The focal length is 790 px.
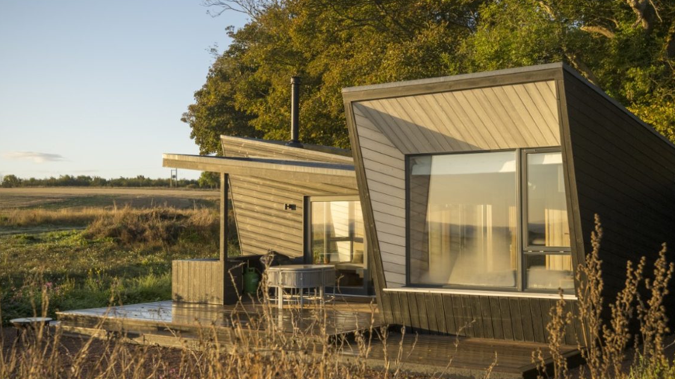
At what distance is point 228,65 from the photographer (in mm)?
28914

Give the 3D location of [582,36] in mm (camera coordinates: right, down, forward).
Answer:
(5352, -3353, 16794)

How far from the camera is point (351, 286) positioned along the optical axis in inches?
447

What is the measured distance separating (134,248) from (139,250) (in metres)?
0.46

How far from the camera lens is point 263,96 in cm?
2664

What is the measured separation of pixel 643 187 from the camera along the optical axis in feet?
27.5

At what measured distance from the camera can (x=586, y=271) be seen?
10.1 feet

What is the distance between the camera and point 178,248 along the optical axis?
21622 mm

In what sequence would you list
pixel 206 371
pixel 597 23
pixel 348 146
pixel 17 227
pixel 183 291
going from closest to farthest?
pixel 206 371, pixel 183 291, pixel 597 23, pixel 348 146, pixel 17 227

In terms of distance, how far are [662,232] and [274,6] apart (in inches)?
741

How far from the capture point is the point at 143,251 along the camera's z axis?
21.5 meters

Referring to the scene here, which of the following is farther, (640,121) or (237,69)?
(237,69)

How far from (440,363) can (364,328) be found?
1605 millimetres

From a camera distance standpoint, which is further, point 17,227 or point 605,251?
point 17,227

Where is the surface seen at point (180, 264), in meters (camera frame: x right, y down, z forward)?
(-2.19, 1.05, 11.23)

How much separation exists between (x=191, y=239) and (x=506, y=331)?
1603 centimetres

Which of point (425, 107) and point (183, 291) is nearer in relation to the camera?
point (425, 107)

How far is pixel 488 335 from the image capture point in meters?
8.08

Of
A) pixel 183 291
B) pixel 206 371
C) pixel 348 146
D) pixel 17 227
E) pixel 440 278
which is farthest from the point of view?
pixel 17 227

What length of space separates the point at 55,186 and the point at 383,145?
37732 mm

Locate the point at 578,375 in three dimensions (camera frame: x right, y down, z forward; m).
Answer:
(2.07, 1.60, 6.65)

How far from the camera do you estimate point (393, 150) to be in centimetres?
858

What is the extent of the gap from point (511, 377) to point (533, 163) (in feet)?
7.87
